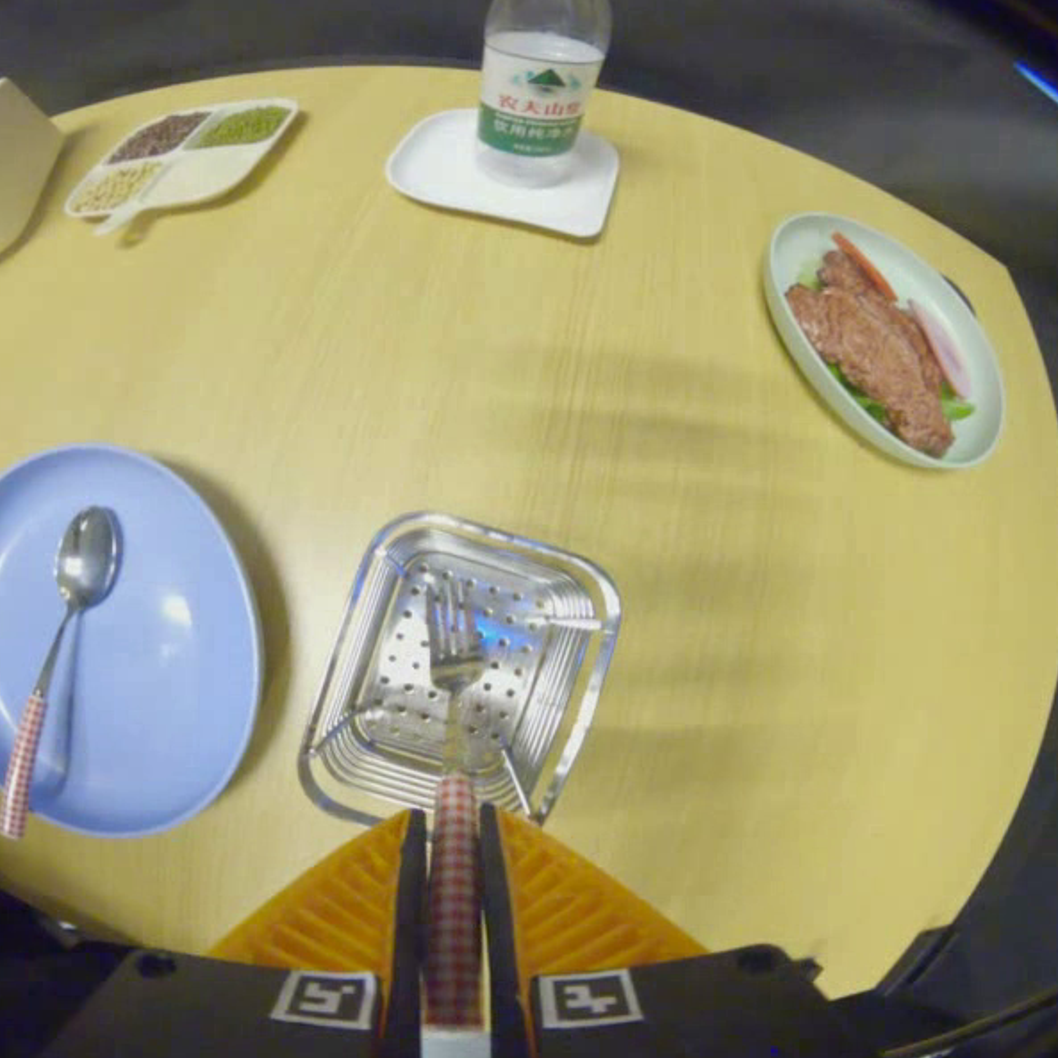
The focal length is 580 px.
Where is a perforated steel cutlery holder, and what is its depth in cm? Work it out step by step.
Pixel: (566, 595)
Opposite edges: (336, 640), (590, 720)
Size in the image = sqrt((590 - 336)^2 + (720 - 640)^2) = 266 px
True size ≈ 12.3 cm
Depth = focal length * true size / size in the image = 580 * 12.3 / 266 = 26.8 cm
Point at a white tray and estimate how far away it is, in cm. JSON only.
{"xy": [457, 168], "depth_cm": 27.2}
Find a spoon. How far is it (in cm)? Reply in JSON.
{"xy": [86, 553], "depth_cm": 25.1}
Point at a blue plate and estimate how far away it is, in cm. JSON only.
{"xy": [165, 686], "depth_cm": 25.7}
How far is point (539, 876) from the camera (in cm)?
10.6
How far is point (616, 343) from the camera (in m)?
0.276
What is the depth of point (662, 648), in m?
0.269
